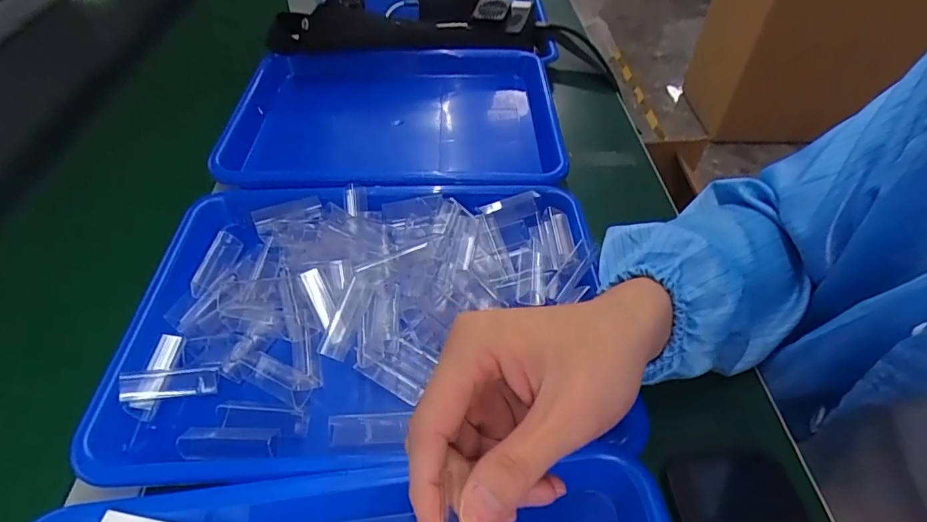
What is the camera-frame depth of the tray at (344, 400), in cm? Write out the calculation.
Edges: (76, 474), (580, 207)
True span across the line of sight ~ 41.0 cm
Apparent span = sqrt((580 - 76)**2 + (474 - 207)**2) = 570 px
Focal length ~ 500 px
Distance = focal length * true span / apparent span = 500 * 41.0 / 570 = 36.0 cm
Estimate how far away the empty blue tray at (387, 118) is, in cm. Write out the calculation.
Edges: (209, 156), (566, 149)
True span across the line of sight ~ 38.8 cm
Apparent span = sqrt((566 - 209)**2 + (156 - 149)**2) = 357 px
Distance = focal length * true span / apparent span = 500 * 38.8 / 357 = 54.3 cm
